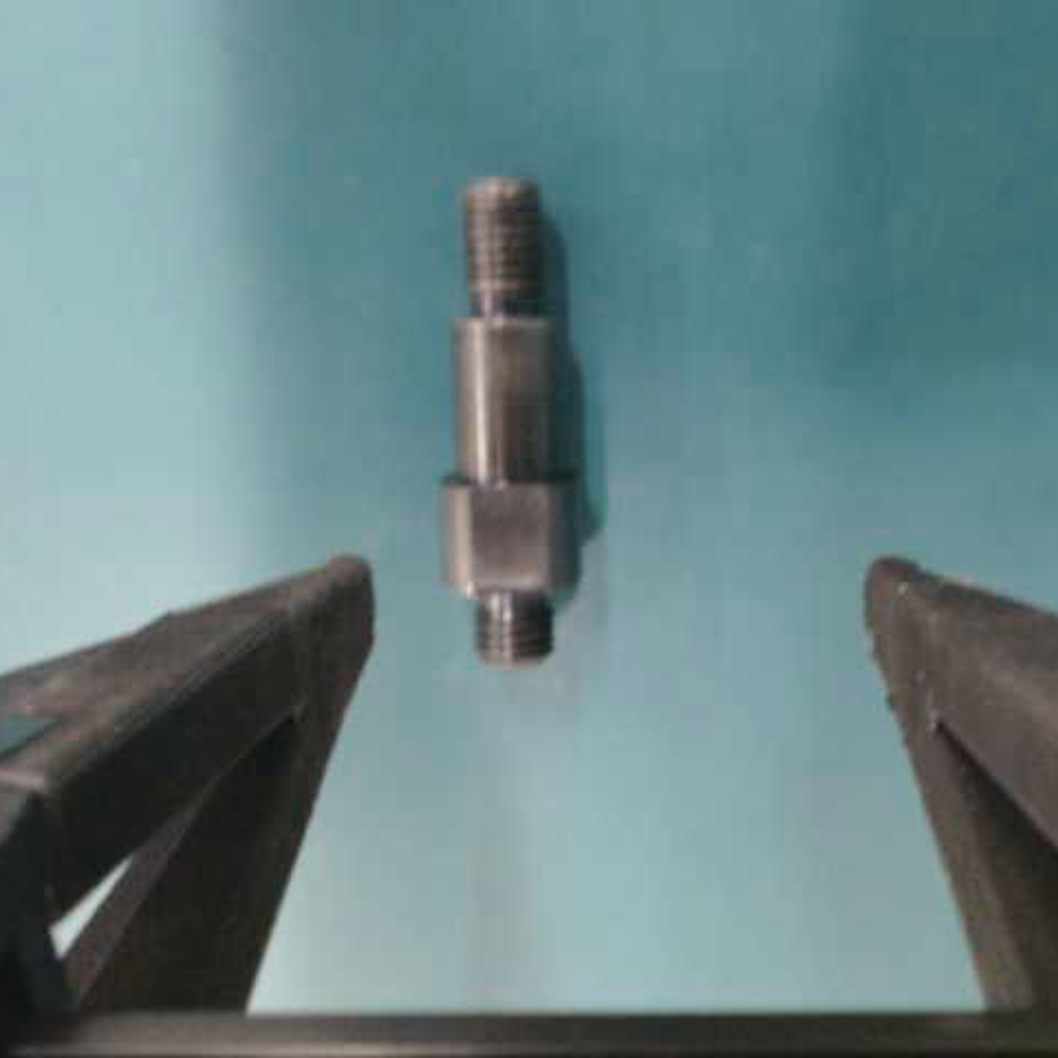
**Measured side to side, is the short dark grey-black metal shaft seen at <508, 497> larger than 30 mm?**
no

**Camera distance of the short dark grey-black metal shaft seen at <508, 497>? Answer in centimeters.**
Maybe 20.9 cm.

